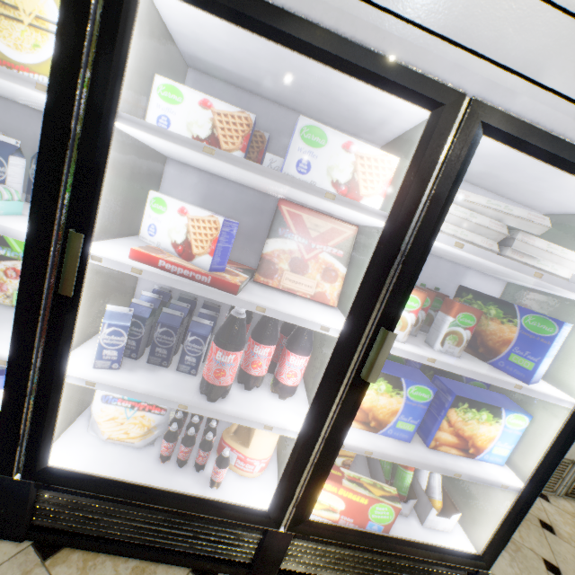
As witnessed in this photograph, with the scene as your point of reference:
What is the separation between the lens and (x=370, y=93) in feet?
3.35

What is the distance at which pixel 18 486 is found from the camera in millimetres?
1056

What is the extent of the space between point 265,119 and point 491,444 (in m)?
1.89

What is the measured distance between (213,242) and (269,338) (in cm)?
46

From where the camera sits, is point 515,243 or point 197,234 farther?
point 515,243

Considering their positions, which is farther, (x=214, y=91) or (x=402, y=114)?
(x=214, y=91)

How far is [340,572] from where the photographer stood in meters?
1.31

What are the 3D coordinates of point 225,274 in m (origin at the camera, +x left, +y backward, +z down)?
(0.23, -1.07, -0.05)

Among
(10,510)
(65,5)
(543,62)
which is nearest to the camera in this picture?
(65,5)

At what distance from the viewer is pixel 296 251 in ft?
4.19

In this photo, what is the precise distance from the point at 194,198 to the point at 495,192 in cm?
161

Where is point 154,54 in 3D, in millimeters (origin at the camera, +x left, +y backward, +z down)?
(479, -1031, -836)

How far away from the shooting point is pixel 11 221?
940 mm

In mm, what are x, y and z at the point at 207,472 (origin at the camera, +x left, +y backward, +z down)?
(371, -1328, 853)

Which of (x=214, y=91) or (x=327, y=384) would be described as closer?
(x=327, y=384)

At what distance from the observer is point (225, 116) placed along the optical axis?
3.51ft

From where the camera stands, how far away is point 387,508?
4.14ft

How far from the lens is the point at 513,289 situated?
166 cm

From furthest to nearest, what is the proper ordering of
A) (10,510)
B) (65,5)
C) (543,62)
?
(10,510)
(543,62)
(65,5)

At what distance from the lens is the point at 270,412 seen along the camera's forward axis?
1.18 metres

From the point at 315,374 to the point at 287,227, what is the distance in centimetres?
69

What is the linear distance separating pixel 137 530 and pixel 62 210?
126cm

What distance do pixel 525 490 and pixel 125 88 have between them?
2177 millimetres
